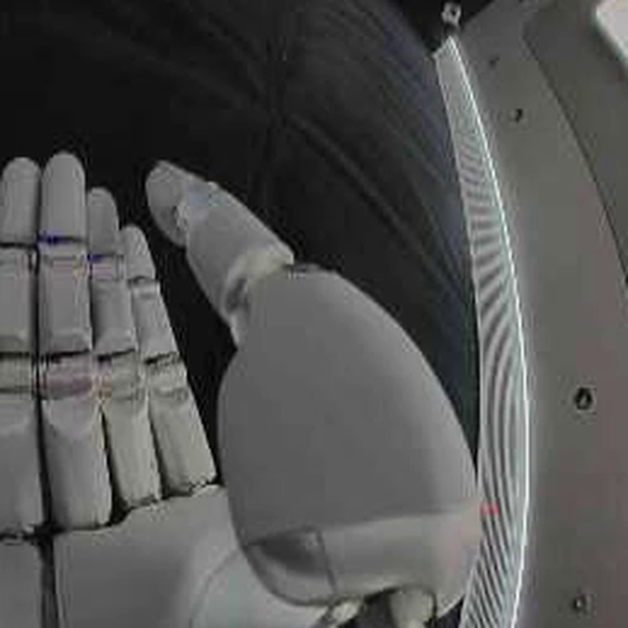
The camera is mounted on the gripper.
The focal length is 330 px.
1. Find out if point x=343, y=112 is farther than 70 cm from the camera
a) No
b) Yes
b
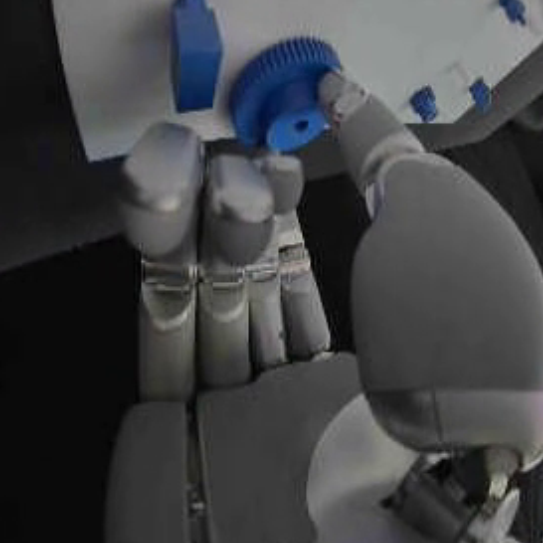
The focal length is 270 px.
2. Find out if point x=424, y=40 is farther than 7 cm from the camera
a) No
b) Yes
b
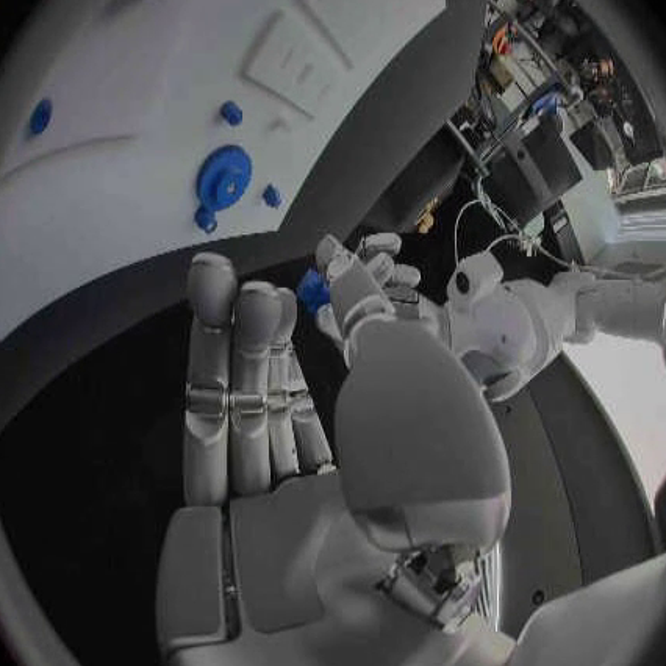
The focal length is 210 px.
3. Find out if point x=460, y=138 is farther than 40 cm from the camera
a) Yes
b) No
a
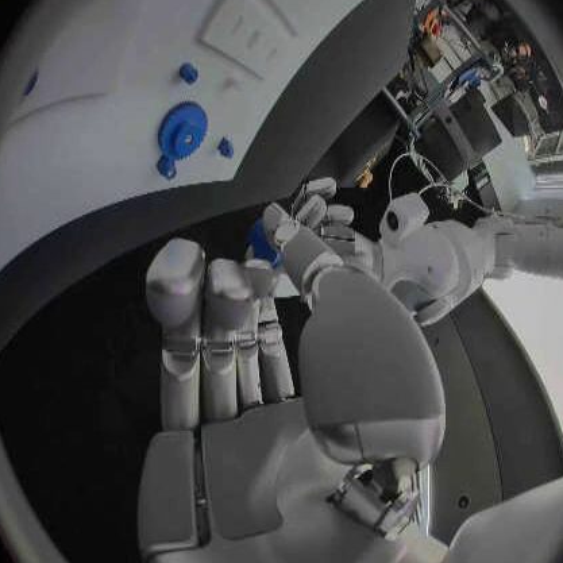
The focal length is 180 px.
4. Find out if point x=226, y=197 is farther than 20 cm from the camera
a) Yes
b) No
a
